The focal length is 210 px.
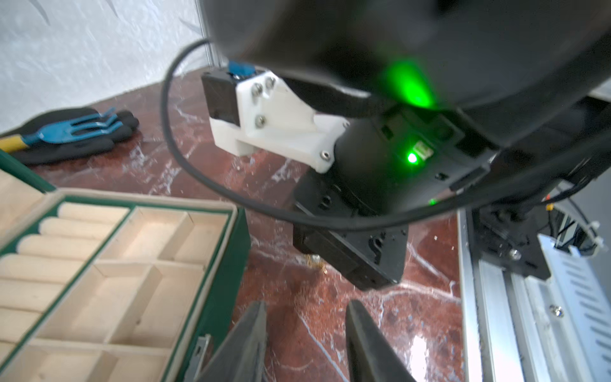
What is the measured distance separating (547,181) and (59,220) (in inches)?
18.92

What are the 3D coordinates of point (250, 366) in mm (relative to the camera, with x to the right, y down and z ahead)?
(-19, 58, 75)

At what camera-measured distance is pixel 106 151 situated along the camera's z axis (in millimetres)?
333

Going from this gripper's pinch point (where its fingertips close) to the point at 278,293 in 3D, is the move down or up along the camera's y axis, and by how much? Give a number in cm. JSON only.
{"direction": "down", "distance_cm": 4.1}

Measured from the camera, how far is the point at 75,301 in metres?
0.14

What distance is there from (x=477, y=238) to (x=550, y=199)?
3.24 inches

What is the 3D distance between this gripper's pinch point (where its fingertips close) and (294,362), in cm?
10.4

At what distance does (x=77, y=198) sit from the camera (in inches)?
7.64

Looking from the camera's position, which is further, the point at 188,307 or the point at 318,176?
the point at 188,307

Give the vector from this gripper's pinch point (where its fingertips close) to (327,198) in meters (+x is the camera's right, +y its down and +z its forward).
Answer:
(0.012, -0.046, 0.016)

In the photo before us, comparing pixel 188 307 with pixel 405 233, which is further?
pixel 188 307

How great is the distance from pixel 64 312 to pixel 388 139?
215mm

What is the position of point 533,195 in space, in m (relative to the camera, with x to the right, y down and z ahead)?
(0.267, 0.006, 0.249)

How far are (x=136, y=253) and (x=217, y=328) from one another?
91mm

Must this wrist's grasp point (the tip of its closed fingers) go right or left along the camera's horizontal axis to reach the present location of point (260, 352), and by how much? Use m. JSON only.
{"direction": "left", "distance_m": 0.018}

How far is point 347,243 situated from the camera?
10.2cm

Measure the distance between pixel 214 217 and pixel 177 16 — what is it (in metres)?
0.69

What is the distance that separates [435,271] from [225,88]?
25.0 cm

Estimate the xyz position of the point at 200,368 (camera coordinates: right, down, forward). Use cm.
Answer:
(-5.8, 9.3, 11.9)

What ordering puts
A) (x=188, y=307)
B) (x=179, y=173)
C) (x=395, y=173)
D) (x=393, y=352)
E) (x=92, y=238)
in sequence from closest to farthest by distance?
(x=393, y=352)
(x=395, y=173)
(x=188, y=307)
(x=92, y=238)
(x=179, y=173)

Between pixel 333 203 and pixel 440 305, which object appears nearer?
pixel 333 203

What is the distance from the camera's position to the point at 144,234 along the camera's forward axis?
0.19m

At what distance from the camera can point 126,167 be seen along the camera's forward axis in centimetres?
31.9

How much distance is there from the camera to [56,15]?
1.341ft

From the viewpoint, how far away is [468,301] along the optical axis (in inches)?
8.09

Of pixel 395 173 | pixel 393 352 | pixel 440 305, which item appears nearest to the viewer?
pixel 393 352

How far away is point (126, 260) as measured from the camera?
156 mm
